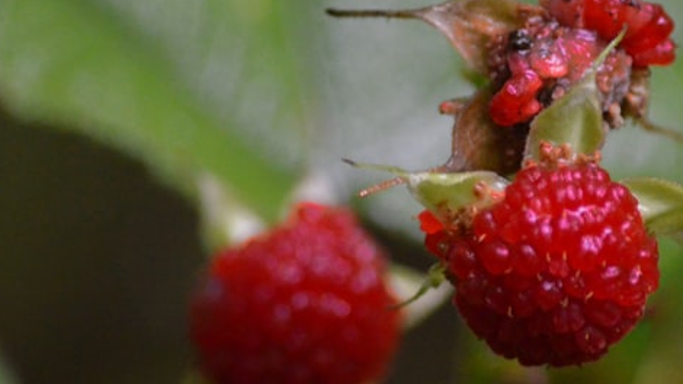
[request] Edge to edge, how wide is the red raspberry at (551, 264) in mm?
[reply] Roughly 14 mm.
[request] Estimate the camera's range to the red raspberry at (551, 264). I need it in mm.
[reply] Roughly 145 mm.
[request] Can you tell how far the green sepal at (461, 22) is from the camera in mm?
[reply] Roughly 155 mm.
